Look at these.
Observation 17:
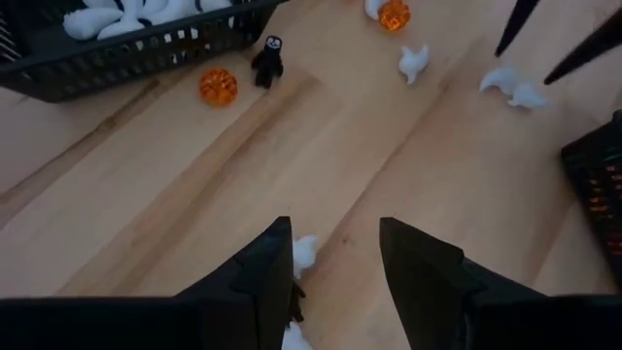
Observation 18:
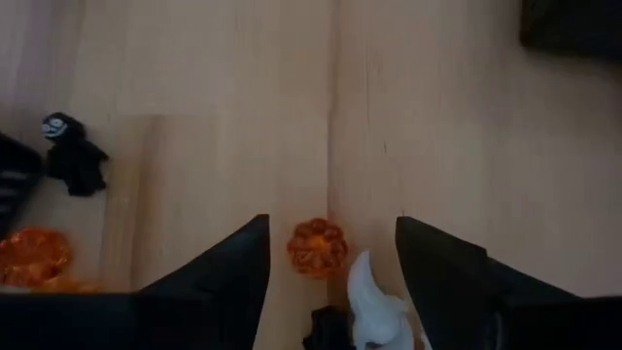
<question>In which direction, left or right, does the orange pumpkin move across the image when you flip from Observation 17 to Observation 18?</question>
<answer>Right</answer>
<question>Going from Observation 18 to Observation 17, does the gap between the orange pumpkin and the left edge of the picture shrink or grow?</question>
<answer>Shrink</answer>
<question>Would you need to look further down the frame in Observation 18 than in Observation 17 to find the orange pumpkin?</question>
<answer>Yes</answer>
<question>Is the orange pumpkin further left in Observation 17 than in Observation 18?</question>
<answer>Yes</answer>
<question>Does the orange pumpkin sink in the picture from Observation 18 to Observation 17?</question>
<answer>No</answer>
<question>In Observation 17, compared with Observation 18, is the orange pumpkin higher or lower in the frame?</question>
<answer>Higher</answer>
